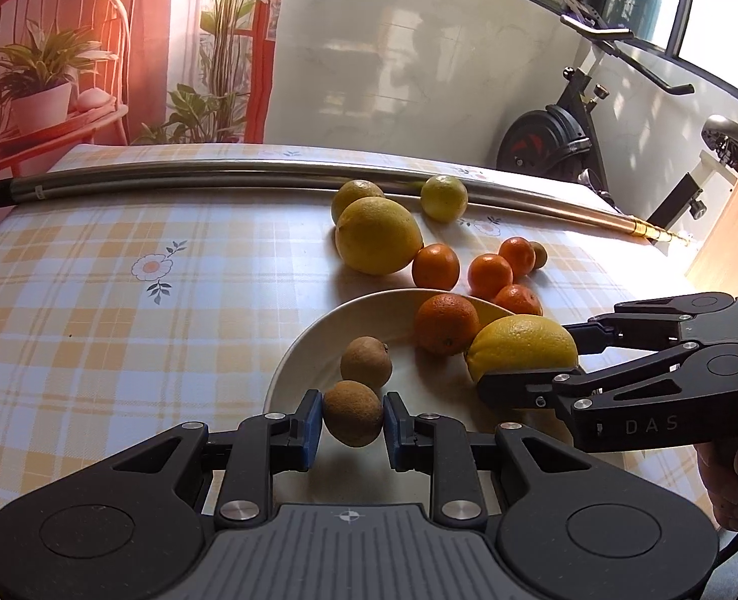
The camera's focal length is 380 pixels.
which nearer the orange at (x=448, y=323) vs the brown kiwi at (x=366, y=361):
The brown kiwi
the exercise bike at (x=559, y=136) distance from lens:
113cm
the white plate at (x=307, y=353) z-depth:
18cm
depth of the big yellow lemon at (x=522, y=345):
18cm
